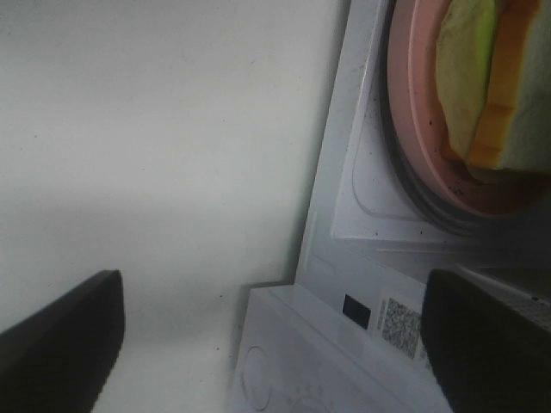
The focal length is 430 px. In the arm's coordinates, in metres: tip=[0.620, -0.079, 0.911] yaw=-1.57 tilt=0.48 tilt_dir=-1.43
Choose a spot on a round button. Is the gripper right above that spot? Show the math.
Round button: at (255, 380)
Spot straight below the gripper: (145, 168)
Error right in the image ≈ 0.051 m
Error up in the image ≈ -0.140 m
Image right, in the arm's axes = (cos(yaw), sin(yaw)) = (cos(-1.57), sin(-1.57)) = (0.001, -1.000)
Image up, in the arm's axes = (-sin(yaw), cos(yaw)) = (1.000, 0.001)
Move = error right · image right + error up · image up = 0.051 · (0.001, -1.000) + (-0.140) · (1.000, 0.001) = (-0.140, -0.051) m
Goal = tip + move = (0.620, -0.079) + (-0.140, -0.051) = (0.480, -0.130) m
Length of the move = √((-0.140)² + (-0.051)²) = 0.149 m
Lined up (within 0.02 m)? 0.149 ≥ 0.02, so no
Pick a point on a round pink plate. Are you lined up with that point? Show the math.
Round pink plate: at (417, 116)
Spot straight below the gripper: (145, 168)
Error right in the image ≈ 0.141 m
Error up in the image ≈ 0.033 m
Image right, in the arm's axes = (cos(yaw), sin(yaw)) = (cos(-1.57), sin(-1.57)) = (0.001, -1.000)
Image up, in the arm's axes = (-sin(yaw), cos(yaw)) = (1.000, 0.001)
Move = error right · image right + error up · image up = 0.141 · (0.001, -1.000) + 0.033 · (1.000, 0.001) = (0.033, -0.141) m
Goal = tip + move = (0.620, -0.079) + (0.033, -0.141) = (0.653, -0.220) m
Length of the move = √(0.033² + (-0.141)²) = 0.145 m
Lined up (within 0.02 m)? 0.145 ≥ 0.02, so no
